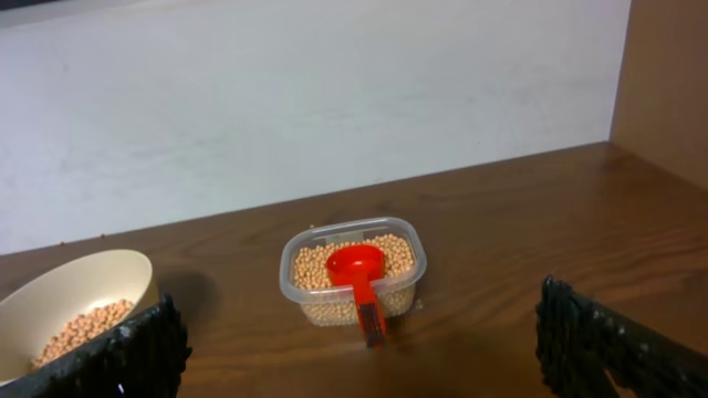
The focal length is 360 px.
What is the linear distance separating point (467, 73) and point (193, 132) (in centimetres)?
46.6

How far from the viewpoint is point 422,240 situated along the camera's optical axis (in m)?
0.515

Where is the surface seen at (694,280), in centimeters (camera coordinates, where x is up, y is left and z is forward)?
(-8.9, -36.8, 38.2)

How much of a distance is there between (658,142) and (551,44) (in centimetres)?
23.4

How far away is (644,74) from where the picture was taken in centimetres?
57.9

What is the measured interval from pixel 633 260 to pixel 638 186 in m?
0.184

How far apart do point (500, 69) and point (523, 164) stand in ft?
0.577

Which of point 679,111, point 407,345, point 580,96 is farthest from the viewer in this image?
point 580,96

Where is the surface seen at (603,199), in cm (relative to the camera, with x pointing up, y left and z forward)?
(-0.3, -37.5, 52.7)

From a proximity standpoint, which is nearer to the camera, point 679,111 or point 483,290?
point 483,290

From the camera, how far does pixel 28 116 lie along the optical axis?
0.553 m

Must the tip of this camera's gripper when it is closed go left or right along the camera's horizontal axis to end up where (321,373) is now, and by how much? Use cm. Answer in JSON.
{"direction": "left", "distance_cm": 2.9}

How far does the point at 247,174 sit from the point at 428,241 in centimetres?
33.9

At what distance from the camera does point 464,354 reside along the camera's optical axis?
35.3 cm

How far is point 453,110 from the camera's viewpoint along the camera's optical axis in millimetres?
624

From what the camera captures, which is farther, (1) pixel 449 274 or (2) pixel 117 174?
(2) pixel 117 174

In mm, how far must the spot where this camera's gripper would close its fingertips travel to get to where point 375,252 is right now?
320

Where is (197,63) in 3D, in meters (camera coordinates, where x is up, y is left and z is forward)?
(0.204, 0.234, 0.545)

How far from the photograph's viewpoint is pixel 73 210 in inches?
25.09

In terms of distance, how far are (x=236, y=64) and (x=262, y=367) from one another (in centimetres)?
43.0

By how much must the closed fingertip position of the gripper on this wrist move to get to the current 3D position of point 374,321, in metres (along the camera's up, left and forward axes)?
(-0.070, -0.020, 0.207)

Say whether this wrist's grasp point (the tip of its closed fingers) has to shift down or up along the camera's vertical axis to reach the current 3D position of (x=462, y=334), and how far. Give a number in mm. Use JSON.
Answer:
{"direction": "down", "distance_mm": 108}

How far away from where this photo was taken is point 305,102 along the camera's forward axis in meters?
0.590

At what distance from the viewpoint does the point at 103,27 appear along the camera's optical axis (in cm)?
50.9

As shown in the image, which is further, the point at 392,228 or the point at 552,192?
the point at 552,192

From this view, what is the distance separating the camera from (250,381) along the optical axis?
1.196 feet

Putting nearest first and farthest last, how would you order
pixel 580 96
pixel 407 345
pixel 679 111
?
pixel 407 345 → pixel 679 111 → pixel 580 96
